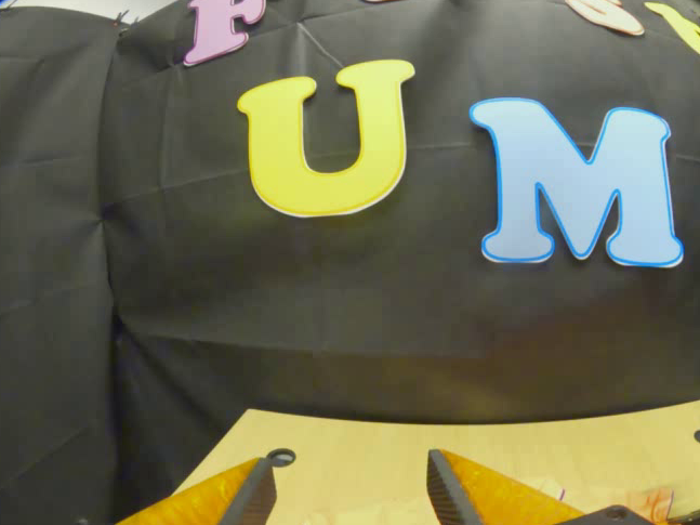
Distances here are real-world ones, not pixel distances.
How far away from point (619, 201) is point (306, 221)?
0.609m

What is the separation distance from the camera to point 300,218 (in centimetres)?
67.1

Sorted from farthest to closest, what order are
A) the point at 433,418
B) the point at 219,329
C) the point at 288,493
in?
the point at 219,329 > the point at 433,418 > the point at 288,493

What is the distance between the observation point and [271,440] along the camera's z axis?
59.3 centimetres

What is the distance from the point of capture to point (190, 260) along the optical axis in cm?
74.7

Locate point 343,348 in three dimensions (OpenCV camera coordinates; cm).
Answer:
(-1.3, 18.8, 65.2)

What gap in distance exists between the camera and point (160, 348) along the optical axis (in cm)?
78.3

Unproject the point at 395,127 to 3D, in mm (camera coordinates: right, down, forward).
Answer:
(87, -299, 620)

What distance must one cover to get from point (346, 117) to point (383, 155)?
13.5 cm

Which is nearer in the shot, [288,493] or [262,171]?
[288,493]

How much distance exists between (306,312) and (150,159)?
63.7 cm

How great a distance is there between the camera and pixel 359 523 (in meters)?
0.367

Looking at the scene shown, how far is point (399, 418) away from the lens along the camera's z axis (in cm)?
64.9

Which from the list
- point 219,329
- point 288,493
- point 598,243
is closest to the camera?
point 288,493

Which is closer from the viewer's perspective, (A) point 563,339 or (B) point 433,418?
(A) point 563,339

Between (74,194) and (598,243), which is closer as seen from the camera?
(598,243)

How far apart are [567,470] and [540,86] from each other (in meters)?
0.830

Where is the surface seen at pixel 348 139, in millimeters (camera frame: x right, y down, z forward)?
(-2, -284, 659)

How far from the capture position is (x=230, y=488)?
99 mm

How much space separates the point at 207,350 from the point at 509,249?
692 millimetres

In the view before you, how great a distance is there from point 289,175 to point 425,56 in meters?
0.421

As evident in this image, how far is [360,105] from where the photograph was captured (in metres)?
0.640

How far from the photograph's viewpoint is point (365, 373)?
2.128 feet
